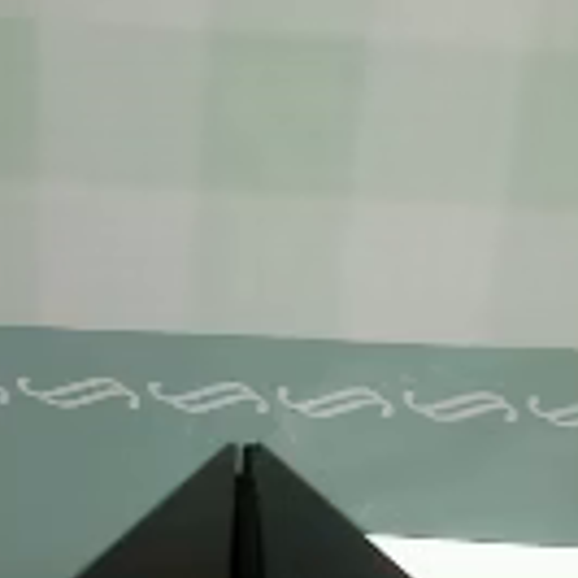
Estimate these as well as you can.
Q1. Tell me: the spot at (289, 67) or the spot at (571, 514), which is nearer the camera?
A1. The spot at (289, 67).

Q2. Please report the distance between the lens and the spot at (545, 115). Report lengths in centimeters.
A2. 26.6cm.

Q3. How far does the spot at (23, 10) lie from the point of view of this shot in centimeters?
A3. 24.0cm.

Q4. Depth reading at the spot at (197, 249) in centimeters?
A4. 27.0cm.

Q5. So how far away from us is the spot at (267, 141) in this picture in centimeters?
A5. 26.0cm.

Q6. I need to know: is the spot at (432, 119) over 55cm from the camera?
A6. No.

